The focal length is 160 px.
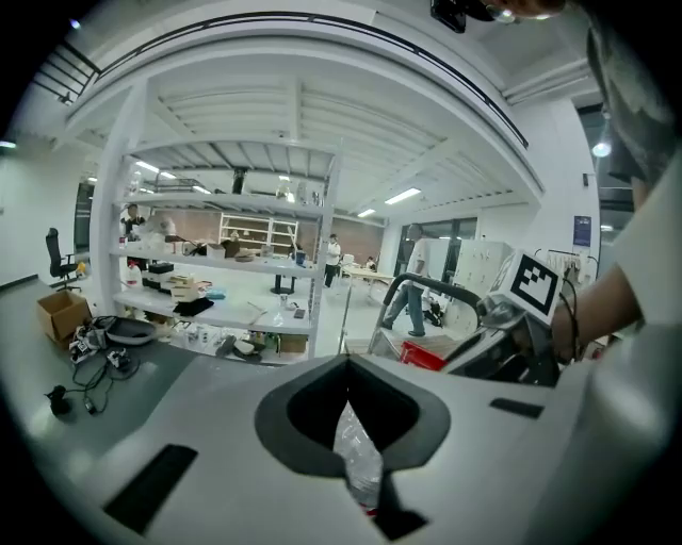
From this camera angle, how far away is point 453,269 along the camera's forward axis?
3.746 m

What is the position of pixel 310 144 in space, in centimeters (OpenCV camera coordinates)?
(-21.5, -83.4, 85.2)

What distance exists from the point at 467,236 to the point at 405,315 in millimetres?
2499

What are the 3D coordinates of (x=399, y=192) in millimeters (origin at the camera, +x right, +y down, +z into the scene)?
(1323, -2015, 3558)

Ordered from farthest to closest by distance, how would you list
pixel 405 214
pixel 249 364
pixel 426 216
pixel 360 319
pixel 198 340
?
pixel 405 214 → pixel 426 216 → pixel 360 319 → pixel 198 340 → pixel 249 364

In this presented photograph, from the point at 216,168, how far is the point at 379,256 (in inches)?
189.25

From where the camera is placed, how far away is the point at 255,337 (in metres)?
1.352

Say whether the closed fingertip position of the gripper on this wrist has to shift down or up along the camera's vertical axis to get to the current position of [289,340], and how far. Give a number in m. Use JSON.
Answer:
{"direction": "down", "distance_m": 0.534}

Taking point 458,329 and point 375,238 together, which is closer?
point 458,329

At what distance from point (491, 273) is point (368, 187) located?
319.9 centimetres

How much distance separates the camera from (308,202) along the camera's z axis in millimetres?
975

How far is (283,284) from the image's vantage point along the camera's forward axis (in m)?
3.946

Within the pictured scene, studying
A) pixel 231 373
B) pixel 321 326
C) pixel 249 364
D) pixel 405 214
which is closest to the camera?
pixel 231 373

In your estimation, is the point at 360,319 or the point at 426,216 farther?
the point at 426,216

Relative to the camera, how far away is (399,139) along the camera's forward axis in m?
1.789

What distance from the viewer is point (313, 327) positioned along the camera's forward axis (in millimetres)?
1104

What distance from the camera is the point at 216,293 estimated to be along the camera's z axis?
1245 millimetres

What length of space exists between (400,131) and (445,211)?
9.084 feet

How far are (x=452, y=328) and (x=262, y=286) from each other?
13.504 feet

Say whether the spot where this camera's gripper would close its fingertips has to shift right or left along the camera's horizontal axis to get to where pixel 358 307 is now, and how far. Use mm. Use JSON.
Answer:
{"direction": "right", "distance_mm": 298}

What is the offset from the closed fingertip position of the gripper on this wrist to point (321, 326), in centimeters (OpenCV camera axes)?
(-36.7, 74.7, 232.0)

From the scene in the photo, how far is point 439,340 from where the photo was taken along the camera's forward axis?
2.080m

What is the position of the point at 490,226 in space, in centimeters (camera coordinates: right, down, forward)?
(292.9, -98.1, 251.1)

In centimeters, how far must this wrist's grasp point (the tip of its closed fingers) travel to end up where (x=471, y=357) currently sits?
13.6

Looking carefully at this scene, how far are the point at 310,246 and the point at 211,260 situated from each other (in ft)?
16.236

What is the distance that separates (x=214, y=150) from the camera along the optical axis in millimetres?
854
